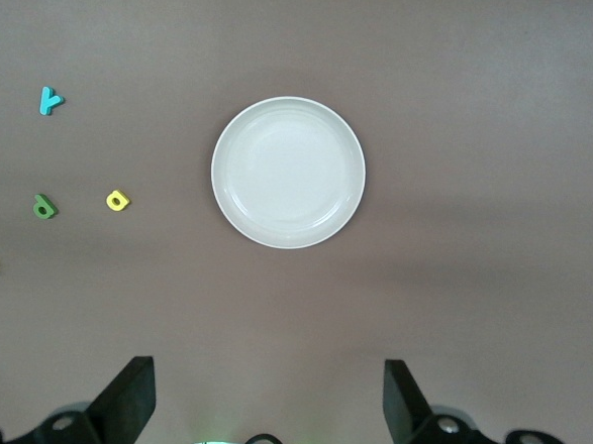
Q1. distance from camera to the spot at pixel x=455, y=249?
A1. Around 0.561 m

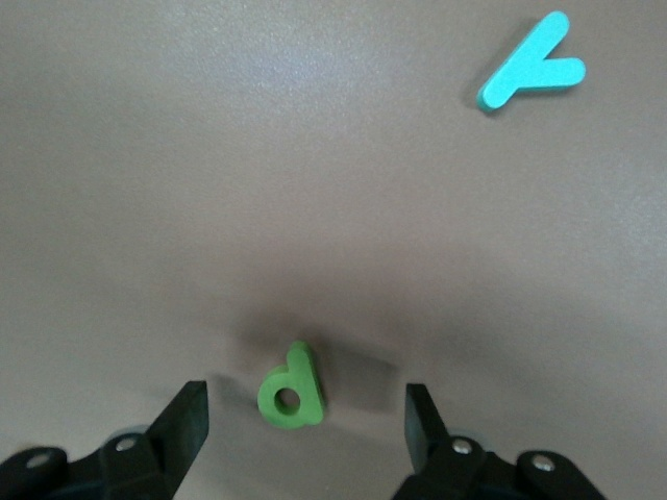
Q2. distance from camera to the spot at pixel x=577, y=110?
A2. Around 0.140 m

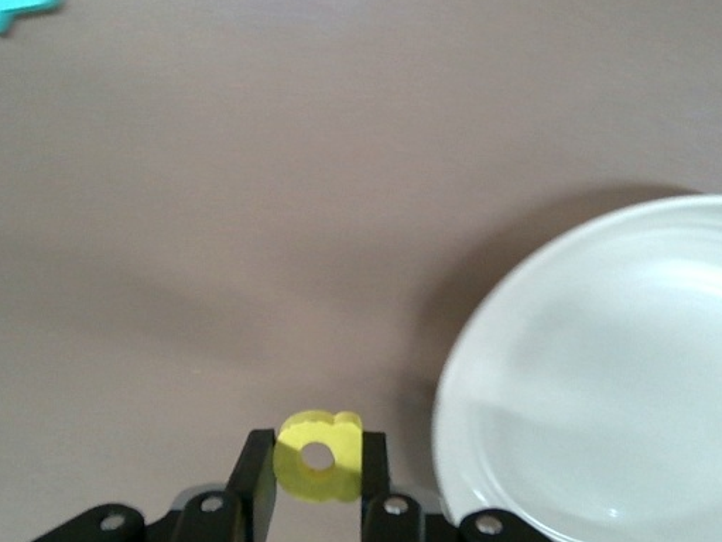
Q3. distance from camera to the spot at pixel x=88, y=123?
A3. Around 0.226 m

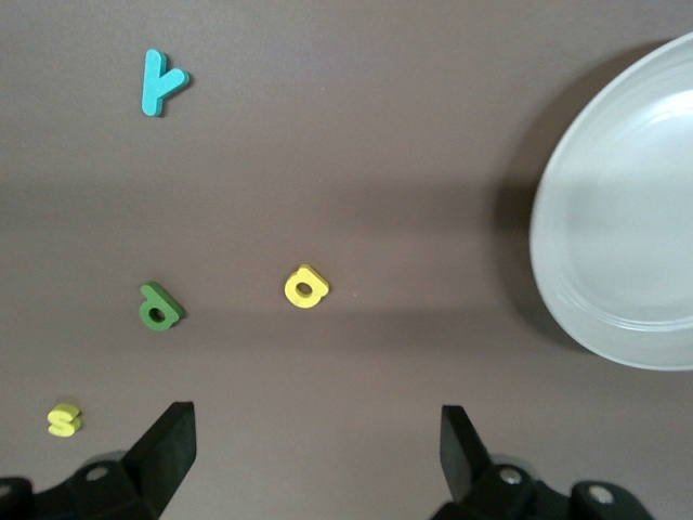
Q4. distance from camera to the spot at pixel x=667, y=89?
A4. Around 0.227 m

